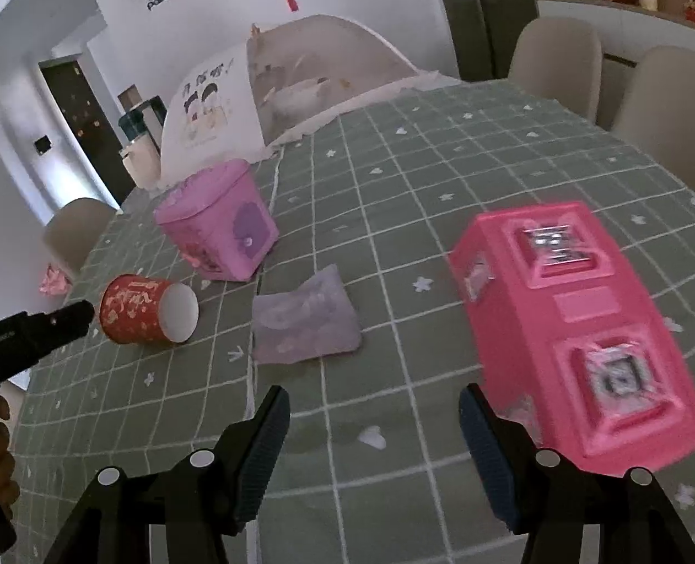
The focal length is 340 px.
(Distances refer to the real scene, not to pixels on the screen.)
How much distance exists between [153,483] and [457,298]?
193 millimetres

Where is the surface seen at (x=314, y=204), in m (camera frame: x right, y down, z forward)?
(-0.035, -0.081, 0.351)

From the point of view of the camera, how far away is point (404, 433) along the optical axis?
6.33 inches

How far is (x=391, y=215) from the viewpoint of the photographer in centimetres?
29.4

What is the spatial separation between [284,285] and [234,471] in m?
0.210

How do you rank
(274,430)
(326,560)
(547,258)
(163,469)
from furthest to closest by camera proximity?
1. (163,469)
2. (547,258)
3. (326,560)
4. (274,430)

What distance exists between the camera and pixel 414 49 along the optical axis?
163.8 cm

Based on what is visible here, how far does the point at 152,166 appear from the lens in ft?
2.297

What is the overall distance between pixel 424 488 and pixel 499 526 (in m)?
0.042

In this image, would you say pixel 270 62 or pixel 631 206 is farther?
pixel 270 62

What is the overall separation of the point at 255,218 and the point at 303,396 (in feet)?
0.531

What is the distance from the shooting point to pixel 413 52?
5.418ft

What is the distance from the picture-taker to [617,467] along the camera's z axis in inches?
3.24

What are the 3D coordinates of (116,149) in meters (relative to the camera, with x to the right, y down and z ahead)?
(-2.509, -1.467, 2.863)

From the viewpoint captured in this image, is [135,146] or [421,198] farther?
[135,146]

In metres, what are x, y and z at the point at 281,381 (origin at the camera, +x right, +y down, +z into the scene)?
(-0.043, 0.063, 0.209)

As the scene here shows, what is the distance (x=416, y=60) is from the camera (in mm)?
1686

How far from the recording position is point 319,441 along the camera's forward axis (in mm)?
172

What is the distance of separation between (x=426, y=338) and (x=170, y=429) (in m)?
0.192

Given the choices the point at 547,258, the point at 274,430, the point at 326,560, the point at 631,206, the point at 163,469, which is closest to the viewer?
the point at 274,430

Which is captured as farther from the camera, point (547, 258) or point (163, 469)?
point (163, 469)

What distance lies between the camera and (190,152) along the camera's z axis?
625 millimetres

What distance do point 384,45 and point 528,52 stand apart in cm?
57.6
